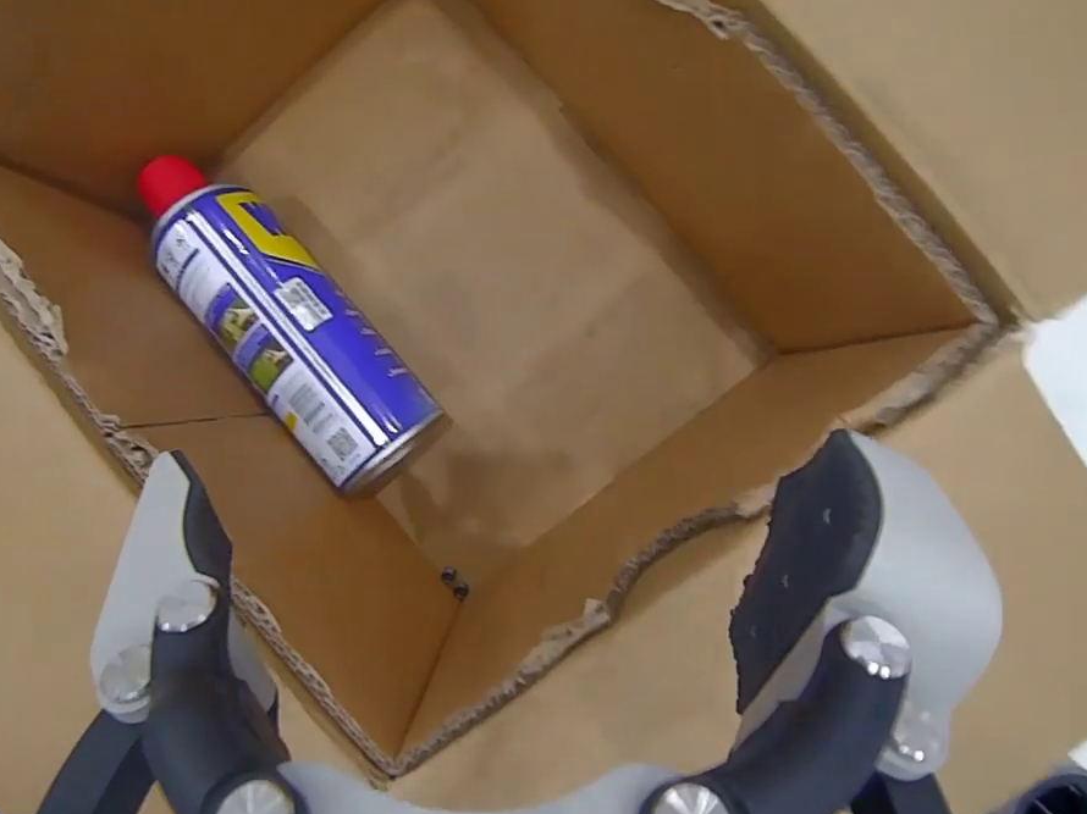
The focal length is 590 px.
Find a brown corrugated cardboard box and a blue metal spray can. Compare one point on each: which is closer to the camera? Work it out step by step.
Brown corrugated cardboard box: at (740, 49), depth ≈ 16.3 cm
Blue metal spray can: at (296, 328), depth ≈ 26.8 cm
Comparison: 16.3 < 26.8
Answer: brown corrugated cardboard box
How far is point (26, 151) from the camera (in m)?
0.244
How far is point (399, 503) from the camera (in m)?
0.332
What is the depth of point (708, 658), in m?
0.168
